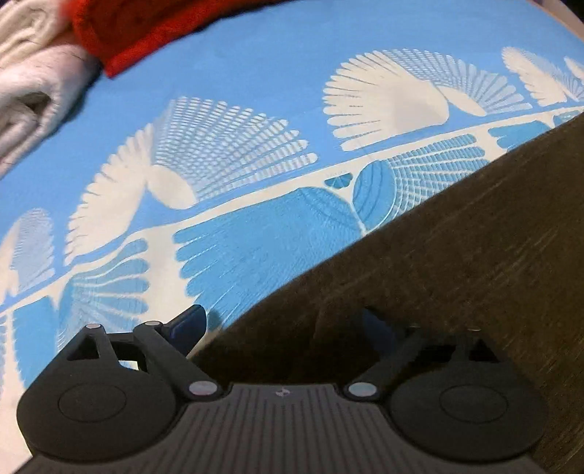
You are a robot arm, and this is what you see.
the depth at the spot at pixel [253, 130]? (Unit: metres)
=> About 0.223 metres.
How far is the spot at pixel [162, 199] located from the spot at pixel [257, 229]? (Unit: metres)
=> About 0.093 metres.
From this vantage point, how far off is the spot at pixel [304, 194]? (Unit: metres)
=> About 0.190 metres.
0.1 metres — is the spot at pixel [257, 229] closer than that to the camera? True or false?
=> False.
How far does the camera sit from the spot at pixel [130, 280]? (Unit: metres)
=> About 0.187 metres.
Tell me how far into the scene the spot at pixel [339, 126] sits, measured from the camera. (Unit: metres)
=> About 0.211 metres.
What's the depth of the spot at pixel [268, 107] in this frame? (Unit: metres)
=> About 0.233 metres.
